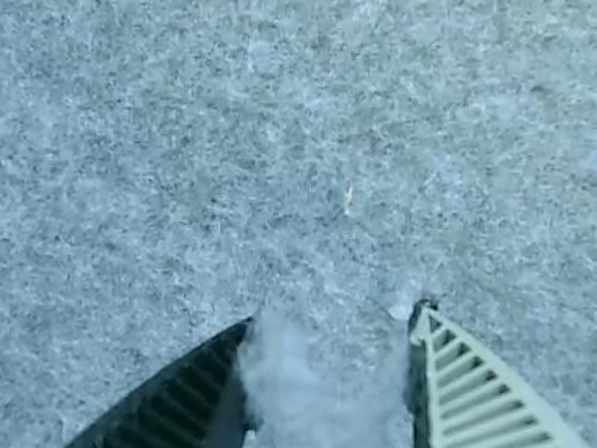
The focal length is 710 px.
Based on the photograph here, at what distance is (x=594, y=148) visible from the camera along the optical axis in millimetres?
165

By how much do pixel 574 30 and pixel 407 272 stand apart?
0.070 m

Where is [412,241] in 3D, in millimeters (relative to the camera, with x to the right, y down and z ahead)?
(27, 4, 167)

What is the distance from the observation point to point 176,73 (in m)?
0.179

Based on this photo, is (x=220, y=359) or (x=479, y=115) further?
(x=479, y=115)

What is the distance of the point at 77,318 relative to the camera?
17.5 cm

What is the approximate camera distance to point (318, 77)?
17.5cm

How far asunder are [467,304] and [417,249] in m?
0.017

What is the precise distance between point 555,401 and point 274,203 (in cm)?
7.9

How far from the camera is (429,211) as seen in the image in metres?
0.168

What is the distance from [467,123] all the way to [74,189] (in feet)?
0.321

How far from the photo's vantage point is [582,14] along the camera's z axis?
0.169m

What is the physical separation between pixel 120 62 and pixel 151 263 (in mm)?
52

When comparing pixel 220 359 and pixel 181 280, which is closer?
pixel 220 359

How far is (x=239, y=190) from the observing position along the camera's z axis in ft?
0.570

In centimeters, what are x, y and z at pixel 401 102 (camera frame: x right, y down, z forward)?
(2.5, -2.9, 17.2)

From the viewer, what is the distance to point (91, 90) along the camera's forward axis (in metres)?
0.181

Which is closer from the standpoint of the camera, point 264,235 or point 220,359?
point 220,359

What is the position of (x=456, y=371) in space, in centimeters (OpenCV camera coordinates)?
(2.5, 2.4, 11.3)

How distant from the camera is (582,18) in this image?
169mm

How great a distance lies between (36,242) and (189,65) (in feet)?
0.192
